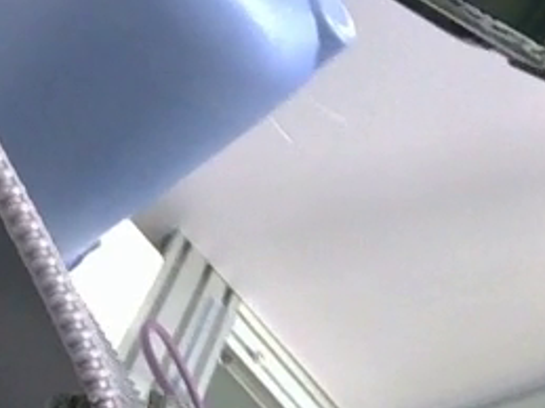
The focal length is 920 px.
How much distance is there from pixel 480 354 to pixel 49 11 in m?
0.521

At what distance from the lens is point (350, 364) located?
2.897ft

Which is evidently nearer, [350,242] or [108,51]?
[108,51]

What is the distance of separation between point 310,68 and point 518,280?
35.4 cm

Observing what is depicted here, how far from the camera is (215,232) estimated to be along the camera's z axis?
0.837 meters

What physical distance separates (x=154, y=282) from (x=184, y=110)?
290mm

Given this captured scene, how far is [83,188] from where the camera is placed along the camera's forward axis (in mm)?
557

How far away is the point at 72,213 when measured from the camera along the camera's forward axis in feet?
1.878

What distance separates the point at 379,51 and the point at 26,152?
29.9cm

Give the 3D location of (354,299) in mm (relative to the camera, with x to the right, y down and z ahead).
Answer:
(72, 91, 842)

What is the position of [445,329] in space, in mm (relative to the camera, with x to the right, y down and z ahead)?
(150, 116, 837)

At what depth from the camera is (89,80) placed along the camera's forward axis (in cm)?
50.1

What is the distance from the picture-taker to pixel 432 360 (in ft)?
2.819

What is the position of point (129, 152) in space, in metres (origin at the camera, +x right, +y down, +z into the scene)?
(-0.084, -0.027, 0.538)

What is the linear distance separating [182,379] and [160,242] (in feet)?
0.522

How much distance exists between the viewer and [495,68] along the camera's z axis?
0.705m

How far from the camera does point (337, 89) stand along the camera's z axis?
0.740 meters

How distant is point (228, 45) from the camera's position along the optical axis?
1.605 feet

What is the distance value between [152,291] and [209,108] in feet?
0.949

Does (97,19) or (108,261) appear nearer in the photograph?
(97,19)

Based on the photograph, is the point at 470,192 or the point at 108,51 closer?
the point at 108,51
